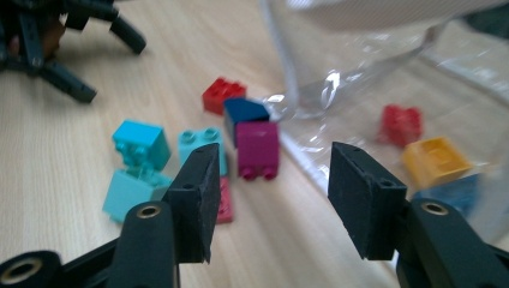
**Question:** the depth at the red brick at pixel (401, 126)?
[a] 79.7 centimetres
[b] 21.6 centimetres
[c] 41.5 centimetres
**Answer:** b

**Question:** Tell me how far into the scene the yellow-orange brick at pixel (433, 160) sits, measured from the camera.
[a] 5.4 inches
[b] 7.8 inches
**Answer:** b

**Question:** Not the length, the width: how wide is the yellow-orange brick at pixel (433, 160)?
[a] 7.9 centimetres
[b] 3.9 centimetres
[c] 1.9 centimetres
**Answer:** b

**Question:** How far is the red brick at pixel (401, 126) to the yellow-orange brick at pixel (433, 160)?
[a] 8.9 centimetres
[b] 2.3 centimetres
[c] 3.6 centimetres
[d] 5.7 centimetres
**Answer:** c

